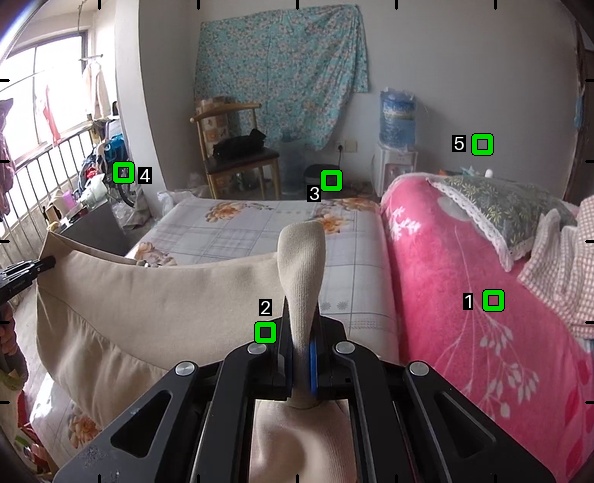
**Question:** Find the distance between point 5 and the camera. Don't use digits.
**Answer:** fifty-two inches

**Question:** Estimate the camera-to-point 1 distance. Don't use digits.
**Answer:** nine inches

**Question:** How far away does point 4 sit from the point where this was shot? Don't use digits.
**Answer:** sixty-one inches

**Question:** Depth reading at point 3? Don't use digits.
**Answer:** fifty-seven inches

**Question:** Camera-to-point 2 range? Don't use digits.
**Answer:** four inches

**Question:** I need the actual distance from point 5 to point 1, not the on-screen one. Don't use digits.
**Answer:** seventy-two inches

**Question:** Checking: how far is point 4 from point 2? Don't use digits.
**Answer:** eighty-five inches

